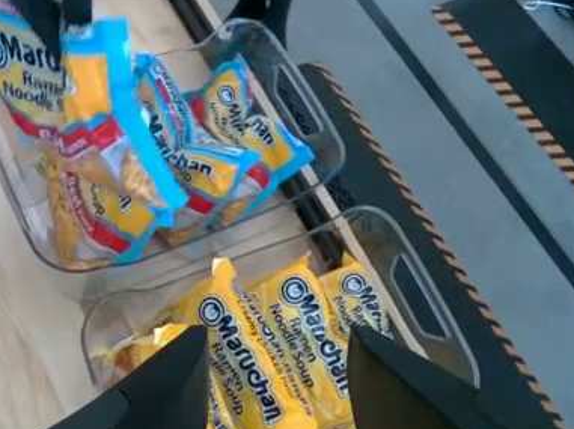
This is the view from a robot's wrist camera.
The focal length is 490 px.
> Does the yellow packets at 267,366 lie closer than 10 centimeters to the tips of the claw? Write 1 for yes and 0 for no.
0
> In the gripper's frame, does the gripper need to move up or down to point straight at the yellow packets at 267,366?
down
